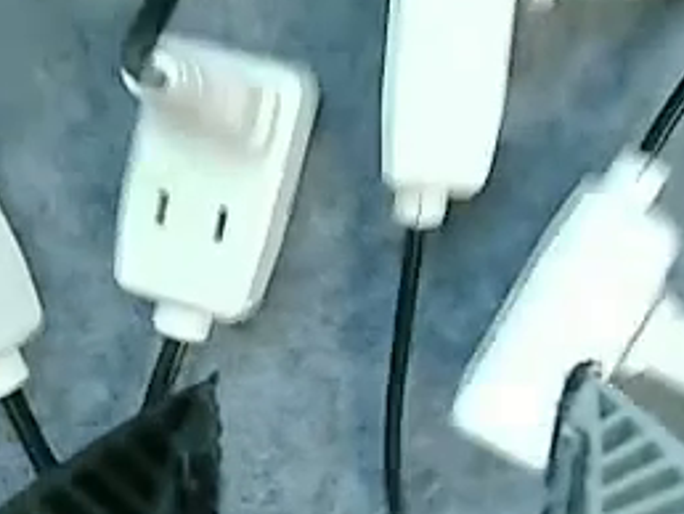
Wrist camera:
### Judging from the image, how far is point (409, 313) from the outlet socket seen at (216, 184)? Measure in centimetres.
Approximately 4.8 centimetres

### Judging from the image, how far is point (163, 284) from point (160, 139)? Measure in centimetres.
Approximately 2.8 centimetres

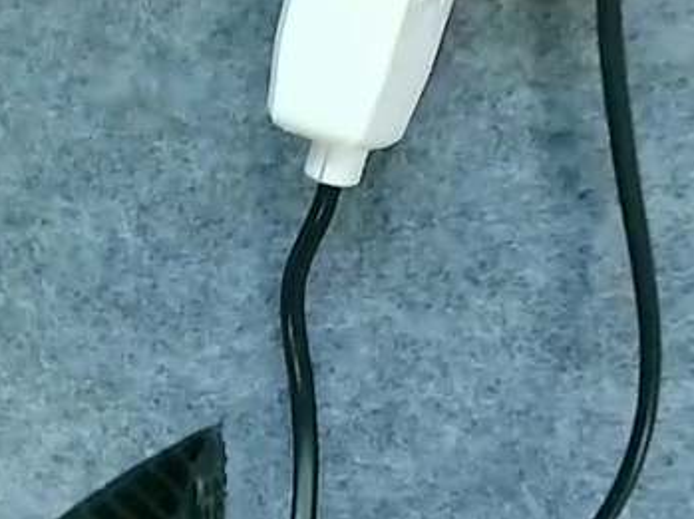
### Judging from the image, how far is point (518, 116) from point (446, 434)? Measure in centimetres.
Approximately 6.7 centimetres

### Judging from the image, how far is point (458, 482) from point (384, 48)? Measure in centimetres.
Approximately 10.0 centimetres

